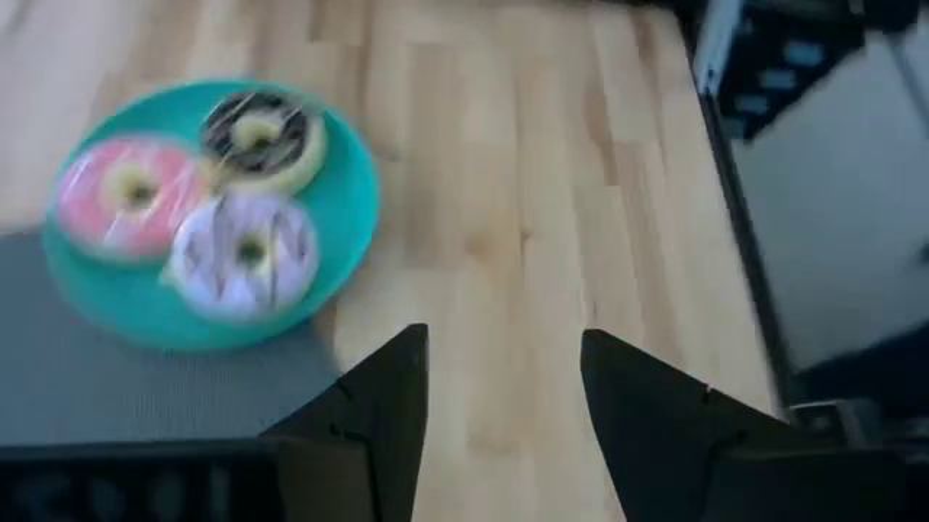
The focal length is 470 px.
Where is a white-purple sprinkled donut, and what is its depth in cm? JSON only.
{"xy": [243, 263], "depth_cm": 27.4}
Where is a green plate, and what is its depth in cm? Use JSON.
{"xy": [118, 295], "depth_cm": 28.3}
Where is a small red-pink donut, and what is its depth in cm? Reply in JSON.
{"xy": [134, 187], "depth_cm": 29.1}
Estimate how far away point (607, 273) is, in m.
0.359
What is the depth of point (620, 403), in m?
0.086
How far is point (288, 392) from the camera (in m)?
0.294
